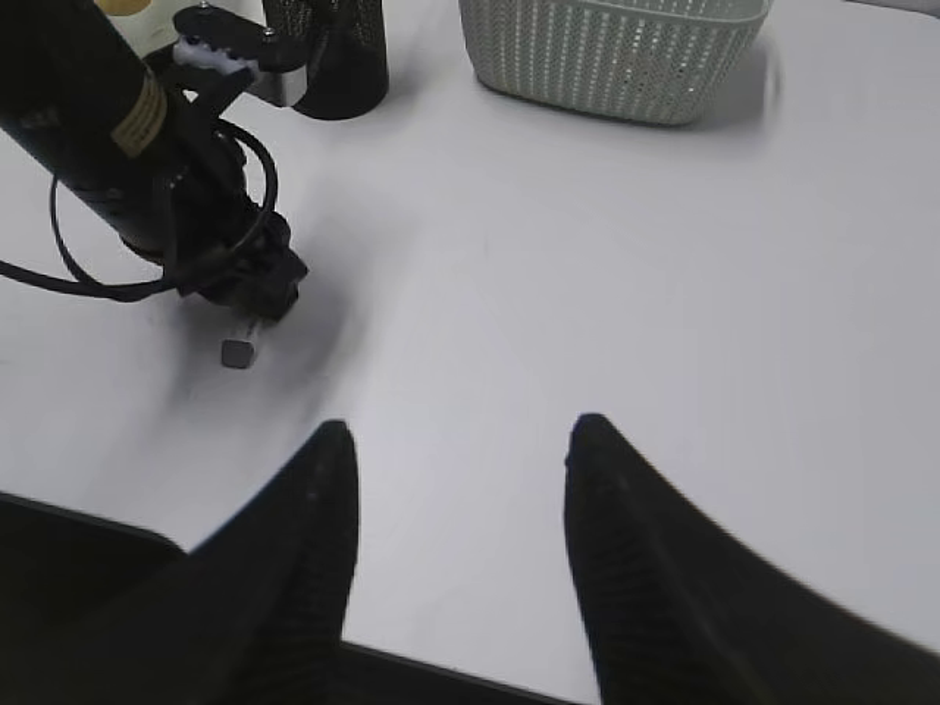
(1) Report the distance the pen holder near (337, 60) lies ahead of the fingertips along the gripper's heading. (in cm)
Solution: That'd be 39.1 cm.
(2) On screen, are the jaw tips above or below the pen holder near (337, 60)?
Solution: The jaw tips appear below the pen holder near (337, 60) in the 2D image.
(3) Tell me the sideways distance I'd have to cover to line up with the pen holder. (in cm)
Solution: 7.4 cm to the left, roughly.
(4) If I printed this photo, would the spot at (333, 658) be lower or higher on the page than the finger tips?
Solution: The spot at (333, 658) is lower in the photo.
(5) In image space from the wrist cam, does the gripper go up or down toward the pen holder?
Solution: Go up.
